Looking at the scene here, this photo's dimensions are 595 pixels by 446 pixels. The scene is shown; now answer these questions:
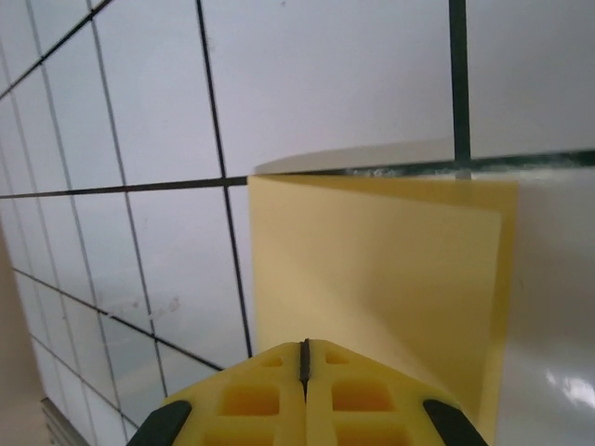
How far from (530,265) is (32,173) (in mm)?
416

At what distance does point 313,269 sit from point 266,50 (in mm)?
80

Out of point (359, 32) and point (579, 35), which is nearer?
point (579, 35)

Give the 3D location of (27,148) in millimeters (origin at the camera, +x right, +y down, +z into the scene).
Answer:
(-258, -75, 347)

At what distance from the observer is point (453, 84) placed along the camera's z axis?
0.092m

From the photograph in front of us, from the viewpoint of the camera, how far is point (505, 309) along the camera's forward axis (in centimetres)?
9.4

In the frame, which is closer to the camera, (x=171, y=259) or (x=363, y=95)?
(x=363, y=95)

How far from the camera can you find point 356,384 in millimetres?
70

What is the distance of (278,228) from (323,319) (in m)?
0.037

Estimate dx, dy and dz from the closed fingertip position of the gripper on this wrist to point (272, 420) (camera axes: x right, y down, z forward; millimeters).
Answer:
(-6, -3, -35)

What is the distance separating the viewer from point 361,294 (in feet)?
0.388

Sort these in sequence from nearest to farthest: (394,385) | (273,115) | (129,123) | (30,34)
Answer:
(394,385) → (273,115) → (129,123) → (30,34)

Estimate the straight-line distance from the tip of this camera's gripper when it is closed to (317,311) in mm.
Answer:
42

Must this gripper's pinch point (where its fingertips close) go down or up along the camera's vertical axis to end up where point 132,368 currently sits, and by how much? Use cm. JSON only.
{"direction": "down", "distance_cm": 7.6}

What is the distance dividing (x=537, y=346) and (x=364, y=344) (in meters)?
0.050

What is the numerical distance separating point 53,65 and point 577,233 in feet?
1.053

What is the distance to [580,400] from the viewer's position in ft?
0.290

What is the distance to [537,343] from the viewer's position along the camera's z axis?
92 mm

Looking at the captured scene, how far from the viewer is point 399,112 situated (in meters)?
0.103

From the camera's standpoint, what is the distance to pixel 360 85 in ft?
0.357

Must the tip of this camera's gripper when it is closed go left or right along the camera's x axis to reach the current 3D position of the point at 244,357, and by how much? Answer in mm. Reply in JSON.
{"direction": "left", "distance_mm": 28}

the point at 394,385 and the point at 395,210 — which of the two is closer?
the point at 394,385

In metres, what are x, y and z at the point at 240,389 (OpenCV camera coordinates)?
(-0.011, 0.031, 0.071)

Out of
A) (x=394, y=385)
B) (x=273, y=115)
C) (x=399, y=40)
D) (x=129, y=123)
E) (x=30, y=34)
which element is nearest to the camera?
(x=394, y=385)

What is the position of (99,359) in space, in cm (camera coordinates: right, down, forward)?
(-18.4, 12.3, 33.8)

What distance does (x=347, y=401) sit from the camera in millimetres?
72

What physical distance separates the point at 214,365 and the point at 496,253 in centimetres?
16.2
